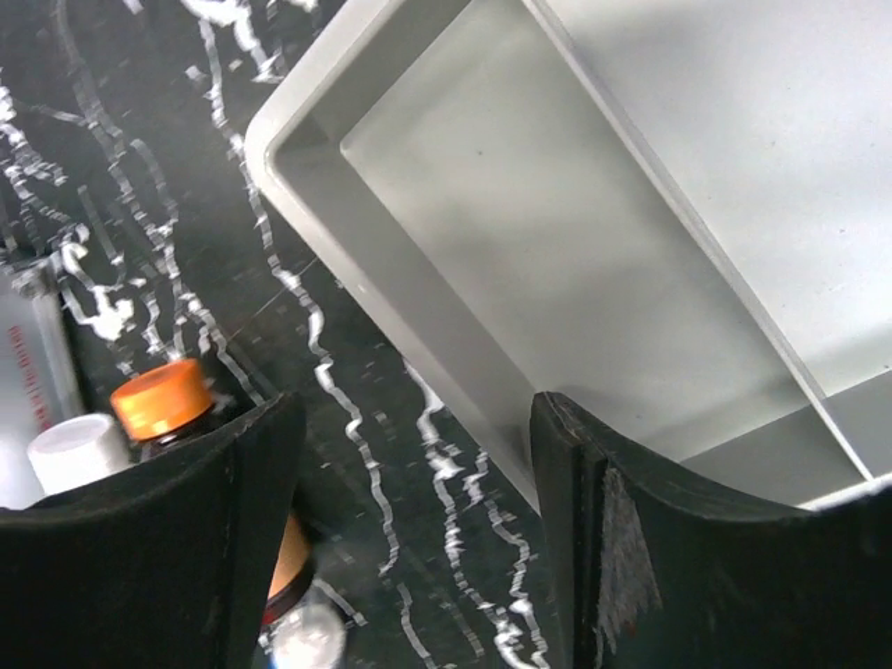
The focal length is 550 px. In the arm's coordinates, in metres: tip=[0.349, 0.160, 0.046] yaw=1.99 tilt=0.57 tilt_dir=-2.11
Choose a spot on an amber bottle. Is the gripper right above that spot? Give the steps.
Amber bottle: at (159, 397)
Spot straight below the gripper: (452, 354)
Gap right in the picture ≈ -0.090 m
Gap up in the picture ≈ -0.016 m
Picture right, in the arm's axes = (cos(yaw), sin(yaw)) = (cos(1.99), sin(1.99)) = (-0.407, 0.913)
Picture up, in the arm's axes = (-sin(yaw), cos(yaw)) = (-0.913, -0.407)
Move = gap right · picture right + gap up · picture up = -0.090 · (-0.407, 0.913) + (-0.016) · (-0.913, -0.407) = (0.051, -0.076) m
New position = tip + move = (0.349, 0.160) + (0.051, -0.076) = (0.400, 0.084) m
Length of the move = √(0.051² + (-0.076)²) = 0.092 m
Lined up (within 0.02 m)? 0.092 ≥ 0.02, so no
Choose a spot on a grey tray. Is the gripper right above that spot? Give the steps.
Grey tray: at (418, 211)
Spot straight below the gripper: (452, 354)
Gap right in the picture ≈ -0.011 m
Gap up in the picture ≈ 0.045 m
Picture right, in the arm's axes = (cos(yaw), sin(yaw)) = (cos(1.99), sin(1.99)) = (-0.407, 0.913)
Picture up, in the arm's axes = (-sin(yaw), cos(yaw)) = (-0.913, -0.407)
Move = gap right · picture right + gap up · picture up = -0.011 · (-0.407, 0.913) + 0.045 · (-0.913, -0.407) = (-0.037, -0.028) m
New position = tip + move = (0.349, 0.160) + (-0.037, -0.028) = (0.312, 0.132) m
Length of the move = √((-0.037)² + (-0.028)²) = 0.046 m
Lined up (within 0.02 m)? 0.046 ≥ 0.02, so no
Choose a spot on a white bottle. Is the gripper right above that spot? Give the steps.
White bottle: at (77, 449)
Spot straight below the gripper: (452, 354)
Gap right in the picture ≈ -0.137 m
Gap up in the picture ≈ -0.047 m
Picture right, in the arm's axes = (cos(yaw), sin(yaw)) = (cos(1.99), sin(1.99)) = (-0.407, 0.913)
Picture up, in the arm's axes = (-sin(yaw), cos(yaw)) = (-0.913, -0.407)
Move = gap right · picture right + gap up · picture up = -0.137 · (-0.407, 0.913) + (-0.047) · (-0.913, -0.407) = (0.099, -0.106) m
New position = tip + move = (0.349, 0.160) + (0.099, -0.106) = (0.448, 0.054) m
Length of the move = √(0.099² + (-0.106)²) = 0.145 m
Lined up (within 0.02 m)? 0.145 ≥ 0.02, so no
